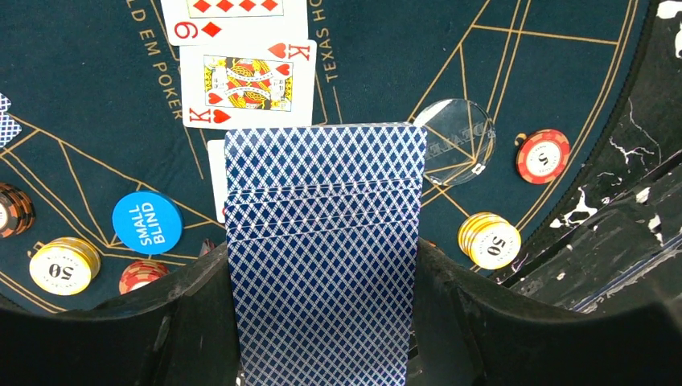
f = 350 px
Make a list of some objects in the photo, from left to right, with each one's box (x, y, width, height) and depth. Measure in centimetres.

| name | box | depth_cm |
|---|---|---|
| diamond playing card | [162, 0, 146, 46] | 21.6 |
| diamond playing card | [180, 40, 136, 89] | 23.5 |
| yellow poker chip | [462, 215, 44, 42] | 27.3 |
| yellow poker chip | [469, 222, 53, 47] | 27.0 |
| red poker chip | [516, 129, 54, 55] | 26.1 |

